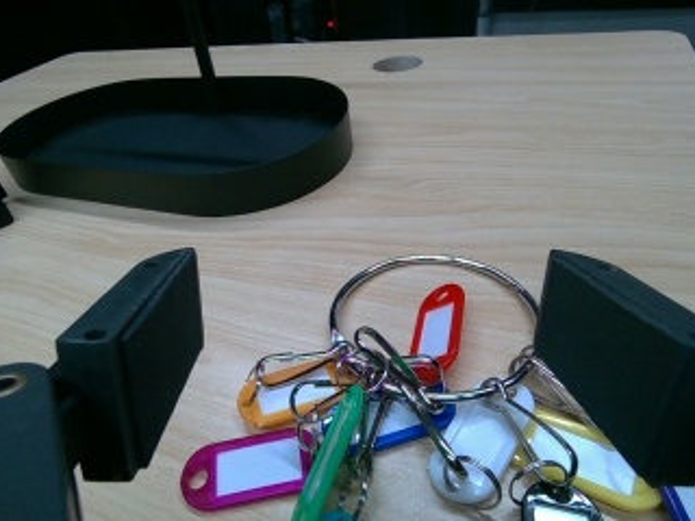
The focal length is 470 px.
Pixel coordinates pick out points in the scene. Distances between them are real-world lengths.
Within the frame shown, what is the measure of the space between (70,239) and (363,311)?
7.73 inches

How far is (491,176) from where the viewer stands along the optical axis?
284mm

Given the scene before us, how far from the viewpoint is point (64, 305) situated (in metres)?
0.235

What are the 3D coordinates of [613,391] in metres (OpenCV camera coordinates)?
(0.044, 0.022, 0.079)

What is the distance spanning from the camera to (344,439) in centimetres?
13.5

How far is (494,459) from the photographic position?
0.147m

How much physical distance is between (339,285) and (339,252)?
0.99 inches

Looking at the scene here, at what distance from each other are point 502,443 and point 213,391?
0.350 ft

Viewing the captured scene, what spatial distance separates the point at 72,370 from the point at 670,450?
0.283ft

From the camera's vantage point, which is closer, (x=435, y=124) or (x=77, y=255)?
(x=77, y=255)

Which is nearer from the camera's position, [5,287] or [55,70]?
[5,287]

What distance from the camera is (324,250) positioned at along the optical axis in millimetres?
245

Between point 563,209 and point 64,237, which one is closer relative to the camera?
point 563,209

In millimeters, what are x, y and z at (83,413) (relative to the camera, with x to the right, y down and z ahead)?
(-37, 22, 65)

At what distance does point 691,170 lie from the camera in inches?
10.45

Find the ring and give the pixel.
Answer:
(392, 391)

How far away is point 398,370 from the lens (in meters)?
0.162

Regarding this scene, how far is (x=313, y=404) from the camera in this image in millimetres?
170
